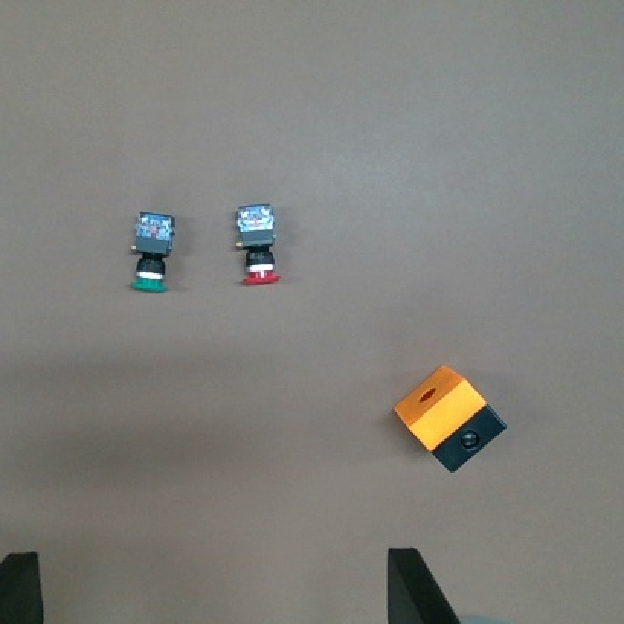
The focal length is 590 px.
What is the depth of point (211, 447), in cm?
65.9
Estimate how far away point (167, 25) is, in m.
0.59
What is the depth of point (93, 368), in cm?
64.8
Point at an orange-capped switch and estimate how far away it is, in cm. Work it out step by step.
Location: (449, 415)
Edges: (421, 385), (478, 450)
Apparent span = √((478 − 421)² + (450 − 385)²) = 86 px
Real span ≈ 8.7 cm
Distance = focal length × real span ÷ apparent span = 590 × 8.7 ÷ 86 = 59.7 cm
